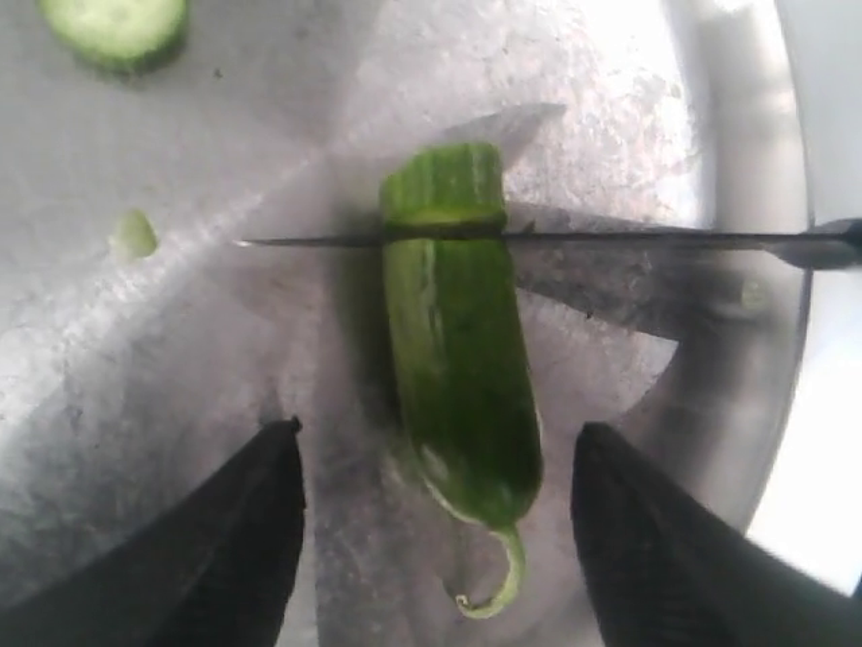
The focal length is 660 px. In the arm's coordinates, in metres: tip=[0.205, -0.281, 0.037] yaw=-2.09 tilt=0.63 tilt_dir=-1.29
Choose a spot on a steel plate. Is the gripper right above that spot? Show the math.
Steel plate: at (217, 310)
Where the gripper would land: (438, 470)
Gap right in the picture ~ -0.037 m
Gap up in the picture ~ 0.028 m
Picture right, in the arm's axes = (cos(yaw), sin(yaw)) = (cos(-2.09), sin(-2.09)) = (-0.496, -0.868)
Picture up, in the arm's axes = (-sin(yaw), cos(yaw)) = (0.868, -0.496)
Move = gap right * picture right + gap up * picture up = -0.037 * (-0.496, -0.868) + 0.028 * (0.868, -0.496) = (0.043, 0.018) m
New position = tip + move = (0.205, -0.281) + (0.043, 0.018) = (0.248, -0.263) m
Length of the move = sqrt(0.043**2 + 0.018**2) = 0.047 m
Lined up (within 0.02 m)? 0.047 >= 0.02, so no
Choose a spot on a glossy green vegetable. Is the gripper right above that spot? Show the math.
Glossy green vegetable: at (458, 364)
Where the gripper would land: (438, 470)
Gap right in the picture ~ -0.003 m
Gap up in the picture ~ 0.019 m
Picture right, in the arm's axes = (cos(yaw), sin(yaw)) = (cos(-2.09), sin(-2.09)) = (-0.496, -0.868)
Picture up, in the arm's axes = (-sin(yaw), cos(yaw)) = (0.868, -0.496)
Move = gap right * picture right + gap up * picture up = -0.003 * (-0.496, -0.868) + 0.019 * (0.868, -0.496) = (0.018, -0.007) m
New position = tip + move = (0.205, -0.281) + (0.018, -0.007) = (0.223, -0.288) m
Length of the move = sqrt(0.018**2 + (-0.007)**2) = 0.019 m
Lined up (within 0.02 m)? 0.019 < 0.02, so yes
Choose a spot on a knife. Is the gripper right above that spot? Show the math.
Knife: at (579, 241)
Where the gripper would land: (438, 470)
Gap right in the picture ~ 0.039 m
Gap up in the picture ~ 0.045 m
Picture right, in the arm's axes = (cos(yaw), sin(yaw)) = (cos(-2.09), sin(-2.09)) = (-0.496, -0.868)
Picture up, in the arm's axes = (-sin(yaw), cos(yaw)) = (0.868, -0.496)
Move = gap right * picture right + gap up * picture up = 0.039 * (-0.496, -0.868) + 0.045 * (0.868, -0.496) = (0.020, -0.056) m
New position = tip + move = (0.205, -0.281) + (0.020, -0.056) = (0.225, -0.337) m
Length of the move = sqrt(0.020**2 + (-0.056)**2) = 0.059 m
Lined up (within 0.02 m)? 0.059 >= 0.02, so no
